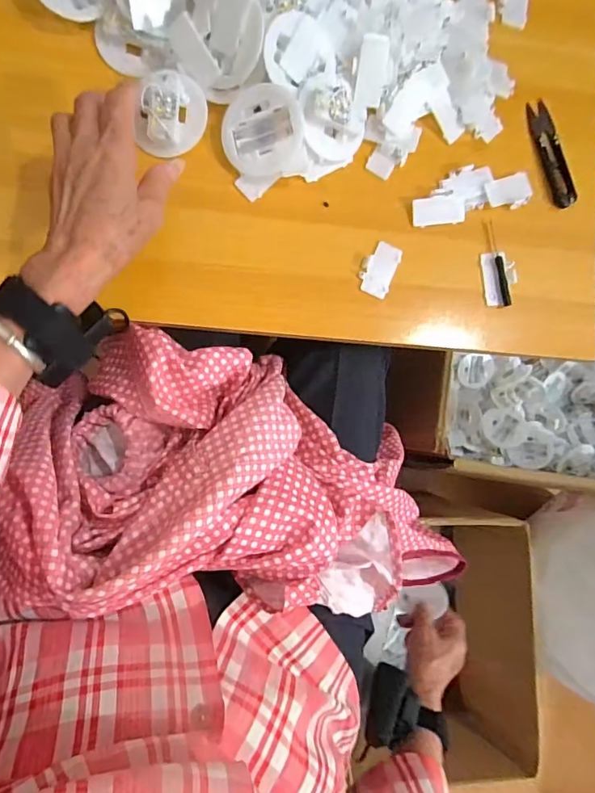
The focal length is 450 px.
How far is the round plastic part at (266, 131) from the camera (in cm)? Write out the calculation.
Endpoints: (262, 83), (262, 179)
Physical span ≈ 8.0 cm
Span in the image = 179 - 83 = 96 px
Depth = focal length · physical span / span in the image = 450 · 8.0 / 96 = 37.5 cm
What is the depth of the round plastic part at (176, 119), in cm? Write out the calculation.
Endpoints: (172, 69), (172, 158)
Physical span ≈ 7.3 cm
Span in the image = 158 - 69 = 89 px
Depth = focal length · physical span / span in the image = 450 · 7.3 / 89 = 36.9 cm
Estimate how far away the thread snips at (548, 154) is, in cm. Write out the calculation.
Endpoints: (531, 103), (566, 208)
Physical span ≈ 10.2 cm
Span in the image = √((566 - 531)² + (208 - 103)²) = 111 px
Depth = focal length · physical span / span in the image = 450 · 10.2 / 111 = 41.4 cm
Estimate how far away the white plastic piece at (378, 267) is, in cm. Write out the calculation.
Endpoints: (389, 243), (368, 295)
Physical span ≈ 4.9 cm
Span in the image = √((389 - 368)² + (295 - 243)²) = 56 px
Depth = focal length · physical span / span in the image = 450 · 4.9 / 56 = 39.4 cm
